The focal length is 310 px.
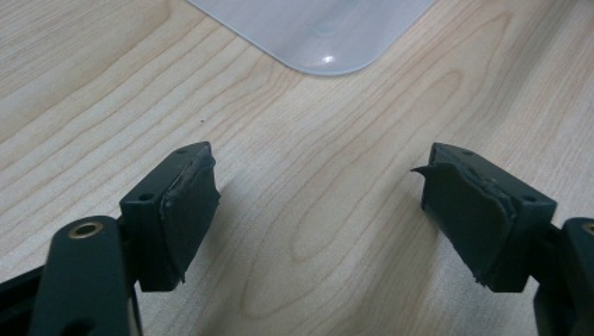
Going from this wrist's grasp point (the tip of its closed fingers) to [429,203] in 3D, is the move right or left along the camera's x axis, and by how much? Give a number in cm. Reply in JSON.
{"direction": "right", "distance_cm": 3.9}

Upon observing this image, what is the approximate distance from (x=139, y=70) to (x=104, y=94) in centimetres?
1.7

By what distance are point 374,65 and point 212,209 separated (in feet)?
0.294

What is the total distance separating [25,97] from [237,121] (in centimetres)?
8.8

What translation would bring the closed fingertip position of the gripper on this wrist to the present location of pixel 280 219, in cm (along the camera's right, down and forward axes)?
(-1.0, 2.2, -0.7)

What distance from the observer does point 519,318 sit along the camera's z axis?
8.8 centimetres

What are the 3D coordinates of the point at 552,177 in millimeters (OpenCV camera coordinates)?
(91, 3, 108)

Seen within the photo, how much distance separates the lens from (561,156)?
11.1cm

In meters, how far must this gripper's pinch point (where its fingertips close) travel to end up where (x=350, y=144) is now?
0.017

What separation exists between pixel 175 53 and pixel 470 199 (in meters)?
0.126

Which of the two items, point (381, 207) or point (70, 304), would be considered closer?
point (70, 304)

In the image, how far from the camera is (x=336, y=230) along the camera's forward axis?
99 millimetres

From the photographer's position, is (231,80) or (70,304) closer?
(70,304)

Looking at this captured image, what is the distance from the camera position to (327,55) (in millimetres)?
132

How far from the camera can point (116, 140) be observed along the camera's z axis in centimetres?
11.4

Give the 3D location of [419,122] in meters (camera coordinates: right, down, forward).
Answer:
(0.047, -0.018, 0.118)

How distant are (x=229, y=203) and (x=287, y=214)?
2.0 centimetres

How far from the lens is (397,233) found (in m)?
0.099

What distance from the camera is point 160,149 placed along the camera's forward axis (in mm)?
112

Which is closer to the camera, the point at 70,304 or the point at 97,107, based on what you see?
the point at 70,304

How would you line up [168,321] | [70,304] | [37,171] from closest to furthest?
[70,304], [168,321], [37,171]

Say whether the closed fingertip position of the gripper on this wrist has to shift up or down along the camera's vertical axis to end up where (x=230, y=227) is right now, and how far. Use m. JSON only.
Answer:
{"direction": "down", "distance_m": 0.024}

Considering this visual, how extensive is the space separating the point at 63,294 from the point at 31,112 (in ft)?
0.351

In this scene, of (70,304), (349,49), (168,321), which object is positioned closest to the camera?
(70,304)

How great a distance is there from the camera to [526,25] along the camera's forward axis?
0.141 meters

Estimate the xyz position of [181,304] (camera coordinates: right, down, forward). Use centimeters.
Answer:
(-3.4, 4.0, 8.9)

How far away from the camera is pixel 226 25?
0.140 meters
